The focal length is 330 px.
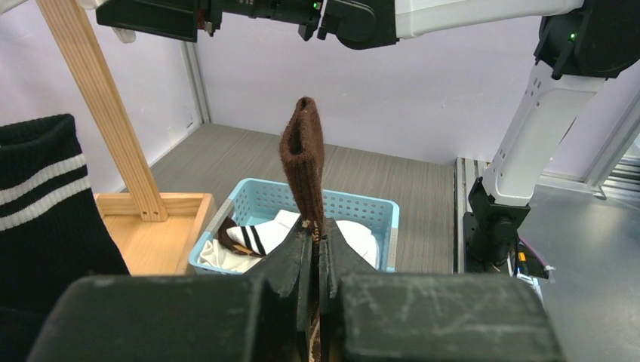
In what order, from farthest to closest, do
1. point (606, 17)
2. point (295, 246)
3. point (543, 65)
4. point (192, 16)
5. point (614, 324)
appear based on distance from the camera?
point (614, 324), point (543, 65), point (606, 17), point (192, 16), point (295, 246)

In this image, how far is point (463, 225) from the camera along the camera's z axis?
0.634m

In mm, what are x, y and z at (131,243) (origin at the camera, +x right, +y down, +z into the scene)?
(-344, 111, 593)

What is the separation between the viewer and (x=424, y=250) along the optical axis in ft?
1.952

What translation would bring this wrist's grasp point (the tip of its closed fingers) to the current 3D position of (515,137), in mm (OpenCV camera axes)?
(261, -78, 278)

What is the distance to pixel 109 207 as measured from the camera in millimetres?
635

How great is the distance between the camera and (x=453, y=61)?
69.1cm

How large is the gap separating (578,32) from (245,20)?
672 mm

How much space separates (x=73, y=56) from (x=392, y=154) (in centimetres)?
67.8

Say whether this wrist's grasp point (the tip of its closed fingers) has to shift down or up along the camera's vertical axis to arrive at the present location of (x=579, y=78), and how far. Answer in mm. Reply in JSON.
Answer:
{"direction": "up", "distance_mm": 134}

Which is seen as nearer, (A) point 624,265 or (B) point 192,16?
(B) point 192,16

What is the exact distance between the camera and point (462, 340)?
0.030 metres

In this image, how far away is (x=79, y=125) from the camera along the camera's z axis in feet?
2.053

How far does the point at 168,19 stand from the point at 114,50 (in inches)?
19.80

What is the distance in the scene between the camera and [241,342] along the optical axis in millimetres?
31

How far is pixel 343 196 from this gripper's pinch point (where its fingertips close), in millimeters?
442

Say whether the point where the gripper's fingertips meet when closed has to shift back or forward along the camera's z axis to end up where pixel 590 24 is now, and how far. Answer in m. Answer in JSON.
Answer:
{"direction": "forward", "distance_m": 0.165}

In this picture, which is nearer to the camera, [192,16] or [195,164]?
[192,16]

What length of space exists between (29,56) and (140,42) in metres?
0.233

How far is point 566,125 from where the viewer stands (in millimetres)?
394

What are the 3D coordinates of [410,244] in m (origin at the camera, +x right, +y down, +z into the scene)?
(0.168, 0.115, 0.605)

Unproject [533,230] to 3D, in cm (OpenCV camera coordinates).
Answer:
(42.1, 9.3, 63.4)

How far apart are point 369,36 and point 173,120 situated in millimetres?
703

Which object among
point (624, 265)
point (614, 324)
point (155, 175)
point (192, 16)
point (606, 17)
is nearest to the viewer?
point (192, 16)

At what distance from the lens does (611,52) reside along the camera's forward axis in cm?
32.4

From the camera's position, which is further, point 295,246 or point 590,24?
point 590,24
